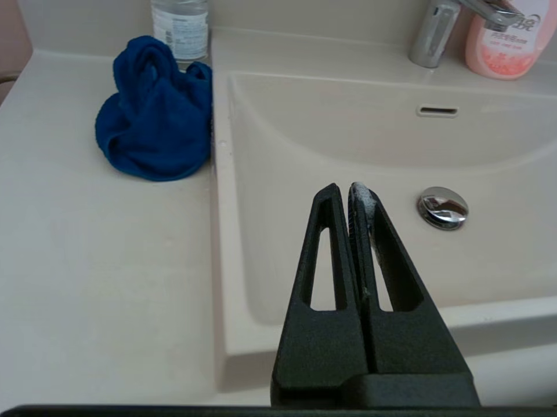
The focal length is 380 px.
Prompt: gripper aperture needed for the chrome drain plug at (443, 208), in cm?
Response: 6.8cm.

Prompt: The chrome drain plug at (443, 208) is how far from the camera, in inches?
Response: 19.8in.

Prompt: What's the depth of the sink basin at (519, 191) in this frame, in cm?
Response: 54.8cm.

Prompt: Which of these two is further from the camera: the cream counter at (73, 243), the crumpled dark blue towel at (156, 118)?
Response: The crumpled dark blue towel.

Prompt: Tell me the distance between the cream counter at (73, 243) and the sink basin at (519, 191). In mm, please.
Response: 559mm.

